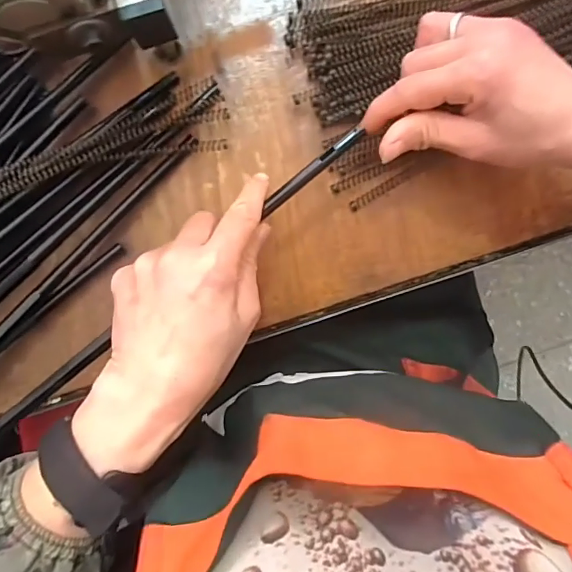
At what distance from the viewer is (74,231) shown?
12.98 inches

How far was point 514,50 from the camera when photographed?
0.797 ft

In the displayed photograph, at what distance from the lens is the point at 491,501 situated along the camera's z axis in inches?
7.46

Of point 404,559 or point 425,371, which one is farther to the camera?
point 425,371

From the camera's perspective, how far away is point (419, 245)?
351 mm

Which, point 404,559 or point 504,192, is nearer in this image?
point 404,559

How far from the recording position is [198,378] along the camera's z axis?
0.248 meters

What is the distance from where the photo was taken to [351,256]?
352 millimetres

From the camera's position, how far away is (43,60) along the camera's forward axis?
31.3 cm

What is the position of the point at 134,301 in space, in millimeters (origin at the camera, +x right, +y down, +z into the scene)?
(-83, 7, 255)

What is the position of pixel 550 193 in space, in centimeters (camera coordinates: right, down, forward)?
(19.4, -7.1, 35.2)

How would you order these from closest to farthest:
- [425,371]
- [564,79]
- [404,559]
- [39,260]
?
[404,559] → [564,79] → [39,260] → [425,371]

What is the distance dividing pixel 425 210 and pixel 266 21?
0.593ft

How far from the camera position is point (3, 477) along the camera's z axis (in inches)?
10.18

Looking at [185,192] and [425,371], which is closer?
[185,192]

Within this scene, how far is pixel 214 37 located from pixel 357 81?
0.109m

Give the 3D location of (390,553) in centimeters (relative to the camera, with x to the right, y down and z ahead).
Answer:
(4.0, 10.3, 19.9)

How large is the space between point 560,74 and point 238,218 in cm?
19.0

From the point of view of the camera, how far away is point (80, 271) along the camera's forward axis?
33.9 cm

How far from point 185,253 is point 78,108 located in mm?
172

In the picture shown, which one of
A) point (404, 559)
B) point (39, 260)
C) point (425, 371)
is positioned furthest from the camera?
point (425, 371)

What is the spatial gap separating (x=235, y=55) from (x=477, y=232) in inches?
8.65

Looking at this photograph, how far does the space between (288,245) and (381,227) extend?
7.0cm
